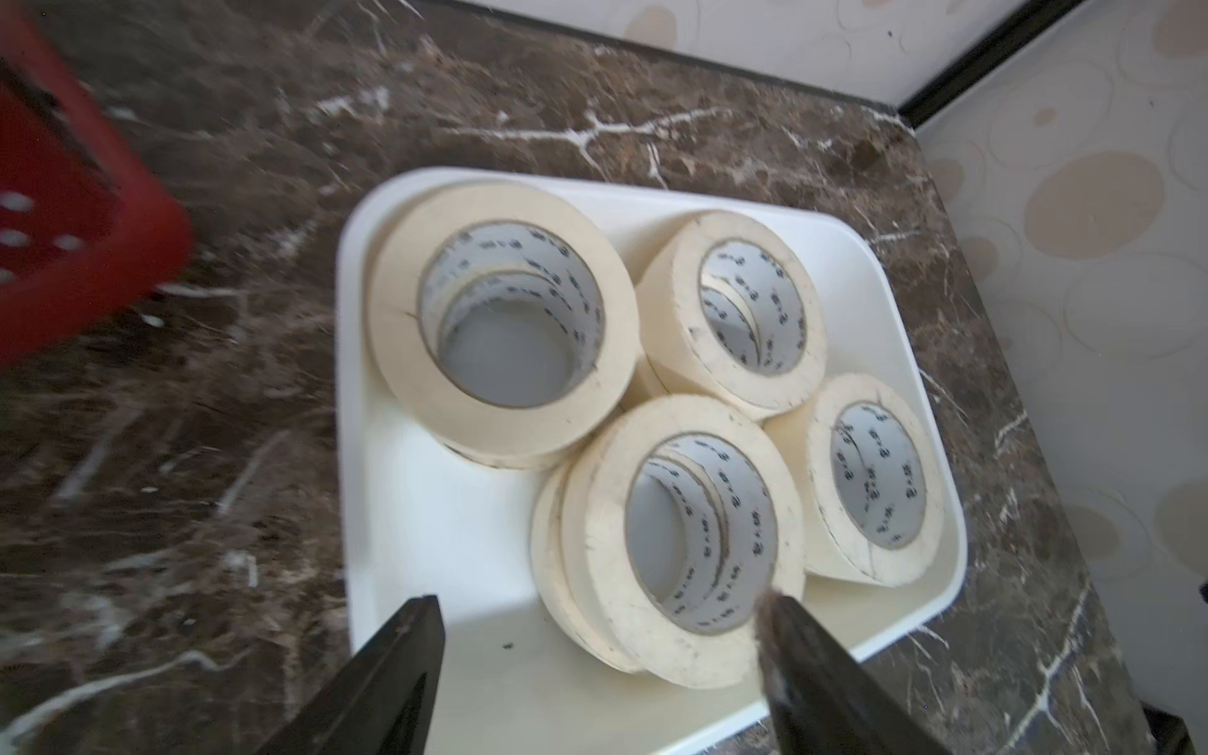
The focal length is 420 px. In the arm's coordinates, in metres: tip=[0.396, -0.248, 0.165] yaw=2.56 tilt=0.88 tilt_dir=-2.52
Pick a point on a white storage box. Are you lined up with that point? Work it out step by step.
White storage box: at (346, 392)
Where the gripper would land if lowered straight down: (488, 568)
Gap right in the image ≈ -0.069 m
Gap up in the image ≈ 0.063 m
Image right, in the arm's axes = (cos(yaw), sin(yaw)) = (cos(2.56), sin(2.56)) = (-0.836, 0.549)
Image up, in the arm's axes = (-sin(yaw), cos(yaw)) = (-0.549, -0.836)
Move = gap right * image right + gap up * image up = -0.069 * (-0.836, 0.549) + 0.063 * (-0.549, -0.836) = (0.023, -0.091) m
Goal = tip + move = (0.396, -0.248) + (0.023, -0.091) = (0.419, -0.339) m
Length of the move = sqrt(0.023^2 + (-0.091)^2) = 0.094 m
Lined up (within 0.02 m)? 0.094 >= 0.02, so no
